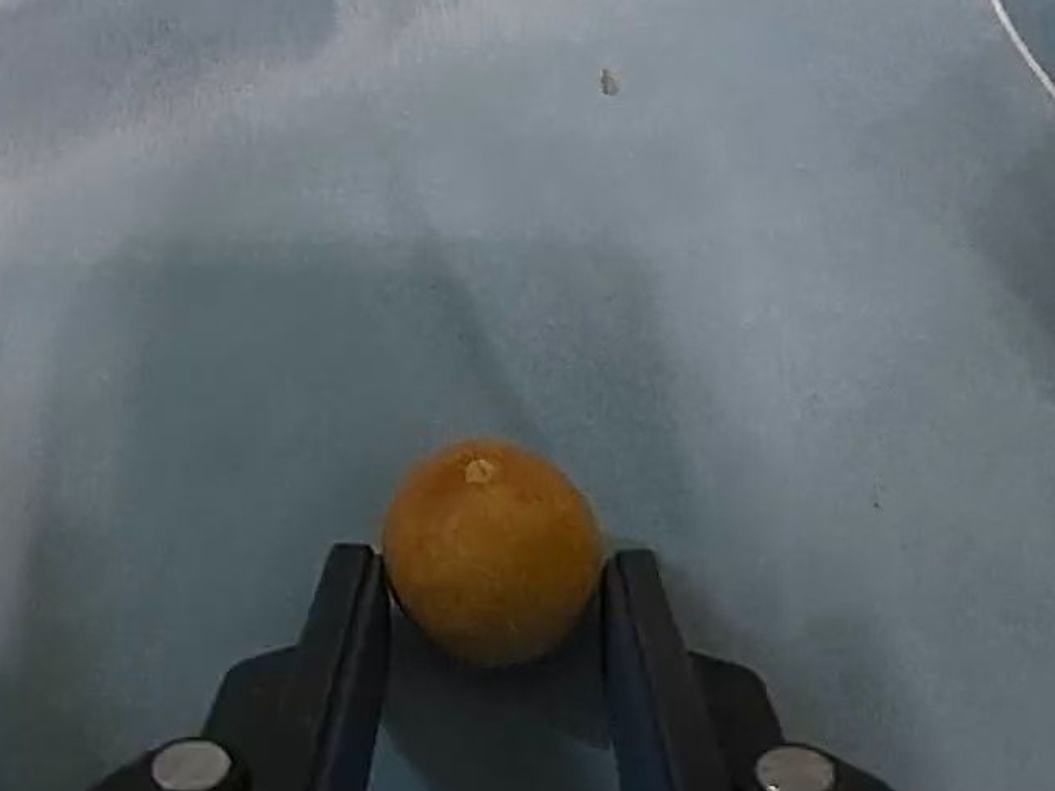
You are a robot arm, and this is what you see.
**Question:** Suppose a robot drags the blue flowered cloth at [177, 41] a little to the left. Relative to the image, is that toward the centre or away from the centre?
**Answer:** away from the centre

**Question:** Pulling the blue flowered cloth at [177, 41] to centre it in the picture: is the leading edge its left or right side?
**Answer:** right

